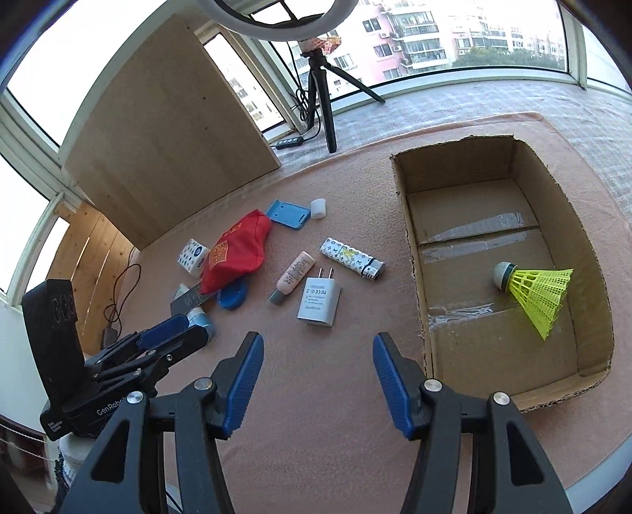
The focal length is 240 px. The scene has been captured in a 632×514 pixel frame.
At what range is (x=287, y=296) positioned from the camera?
11.69 inches

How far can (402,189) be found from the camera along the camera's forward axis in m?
0.228

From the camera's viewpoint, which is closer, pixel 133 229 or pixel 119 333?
pixel 119 333

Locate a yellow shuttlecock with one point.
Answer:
(533, 293)

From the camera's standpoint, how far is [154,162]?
0.416 meters

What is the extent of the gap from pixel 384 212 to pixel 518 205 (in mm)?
172

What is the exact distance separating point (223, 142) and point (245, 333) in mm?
359

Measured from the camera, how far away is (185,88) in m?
0.301

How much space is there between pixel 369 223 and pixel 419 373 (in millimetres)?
233

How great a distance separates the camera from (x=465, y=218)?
0.758ft

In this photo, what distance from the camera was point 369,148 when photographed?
0.357 metres

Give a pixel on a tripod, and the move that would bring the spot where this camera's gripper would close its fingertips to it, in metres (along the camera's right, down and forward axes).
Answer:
(326, 107), offset (0.015, -0.325, 0.220)

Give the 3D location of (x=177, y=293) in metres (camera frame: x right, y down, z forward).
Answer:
(-0.241, 0.033, 0.374)

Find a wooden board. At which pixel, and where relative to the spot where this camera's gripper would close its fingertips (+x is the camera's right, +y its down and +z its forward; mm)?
[170, 131], offset (-299, -328, 236)

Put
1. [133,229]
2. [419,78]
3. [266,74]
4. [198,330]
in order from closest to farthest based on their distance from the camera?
1. [198,330]
2. [266,74]
3. [419,78]
4. [133,229]

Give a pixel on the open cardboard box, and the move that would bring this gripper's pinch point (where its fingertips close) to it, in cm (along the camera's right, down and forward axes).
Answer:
(454, 174), offset (16.3, -15.6, 11.1)

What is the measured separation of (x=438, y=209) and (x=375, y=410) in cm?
22.5

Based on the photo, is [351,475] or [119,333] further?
[119,333]

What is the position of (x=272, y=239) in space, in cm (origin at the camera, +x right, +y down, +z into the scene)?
(-6.6, -5.2, 35.5)

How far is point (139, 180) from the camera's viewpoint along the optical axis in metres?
0.447

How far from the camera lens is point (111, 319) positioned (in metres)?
0.525
